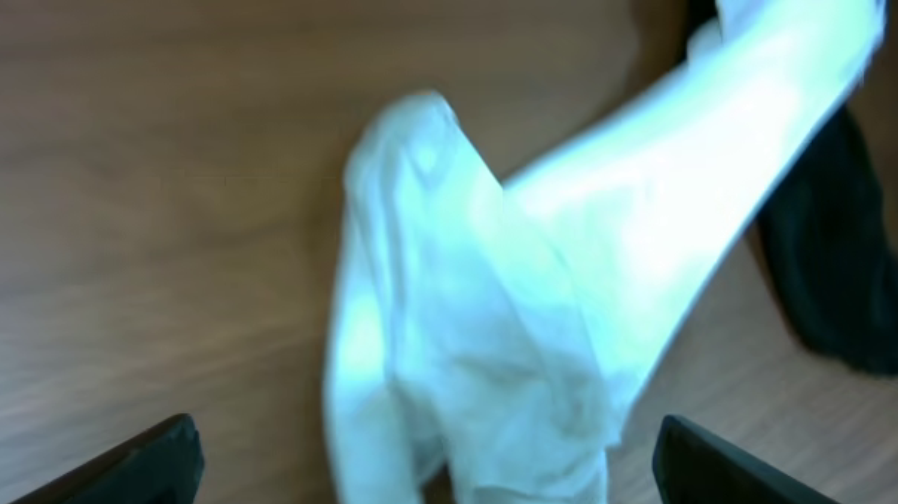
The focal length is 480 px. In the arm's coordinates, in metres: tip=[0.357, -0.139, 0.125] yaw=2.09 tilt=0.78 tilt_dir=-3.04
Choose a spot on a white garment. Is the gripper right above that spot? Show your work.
White garment: at (518, 287)
Going straight down, the gripper lands at: (314, 408)
Offset right in the picture ≈ 0.097 m
Offset up in the picture ≈ 0.060 m
Picture right, in the arm's axes = (cos(yaw), sin(yaw)) = (cos(2.09), sin(2.09)) = (-0.496, 0.868)
Picture up, in the arm's axes = (-sin(yaw), cos(yaw)) = (-0.868, -0.496)
Move = offset right × picture right + offset up × picture up = 0.097 × (-0.496, 0.868) + 0.060 × (-0.868, -0.496) = (-0.100, 0.054) m
Target = tip + move = (0.357, -0.139) + (-0.100, 0.054) = (0.257, -0.085) m
Distance to move = √((-0.100)² + 0.054²) = 0.114 m
Lined up (within 0.02 m)? 0.114 ≥ 0.02, so no
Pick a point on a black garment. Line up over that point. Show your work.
Black garment: at (833, 260)
Going straight down, the gripper lands at: (314, 408)
Offset right in the picture ≈ 0.373 m
Offset up in the picture ≈ 0.102 m
Picture right, in the arm's axes = (cos(yaw), sin(yaw)) = (cos(2.09), sin(2.09)) = (-0.496, 0.868)
Picture up, in the arm's axes = (-sin(yaw), cos(yaw)) = (-0.868, -0.496)
Move = offset right × picture right + offset up × picture up = 0.373 × (-0.496, 0.868) + 0.102 × (-0.868, -0.496) = (-0.274, 0.273) m
Target = tip + move = (0.357, -0.139) + (-0.274, 0.273) = (0.083, 0.134) m
Distance to move = √((-0.274)² + 0.273²) = 0.387 m
Lined up before the move (within 0.02 m)? 0.387 ≥ 0.02, so no
